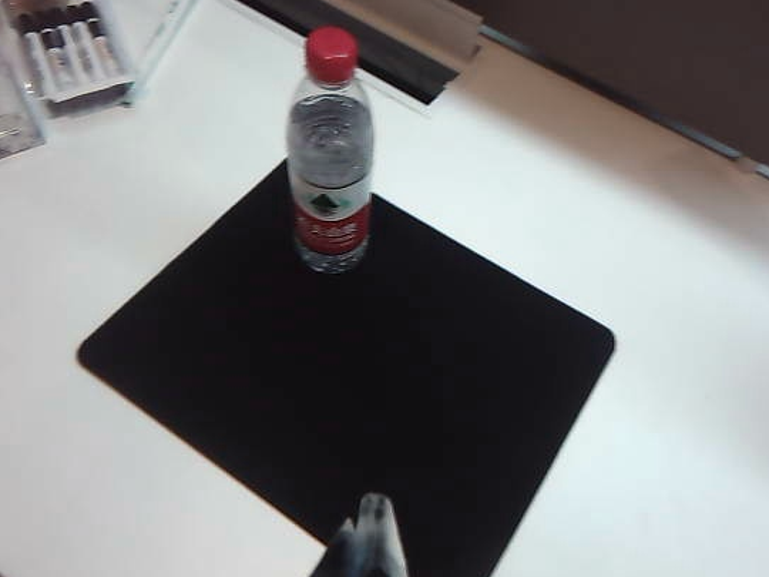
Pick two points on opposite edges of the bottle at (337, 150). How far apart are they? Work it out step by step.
Physical span ~ 5.9 cm
Endpoints: (288, 150), (372, 150)
Apparent span = 372 - 288 = 84 px
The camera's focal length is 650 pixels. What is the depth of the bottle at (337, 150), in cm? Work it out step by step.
Depth = focal length * physical span / apparent span = 650 * 5.9 / 84 = 45.7 cm
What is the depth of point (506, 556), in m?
0.474
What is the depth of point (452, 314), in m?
0.569
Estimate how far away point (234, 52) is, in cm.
71.5
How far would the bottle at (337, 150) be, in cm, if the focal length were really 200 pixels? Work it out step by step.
Depth = focal length * physical span / apparent span = 200 * 5.9 / 84 = 14.0 cm
